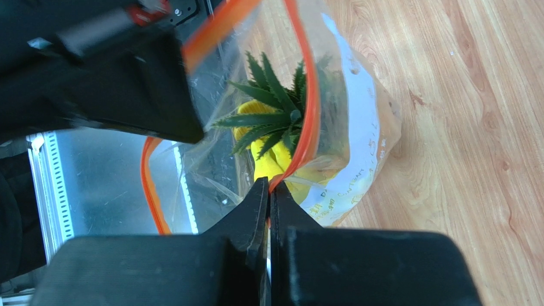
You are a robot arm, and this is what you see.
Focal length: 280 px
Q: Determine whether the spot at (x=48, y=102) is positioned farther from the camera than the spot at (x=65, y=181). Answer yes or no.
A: No.
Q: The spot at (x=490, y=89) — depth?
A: 29.5 centimeters.
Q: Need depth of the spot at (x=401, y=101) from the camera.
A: 33.1 centimeters.
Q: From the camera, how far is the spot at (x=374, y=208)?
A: 34.5 centimeters.
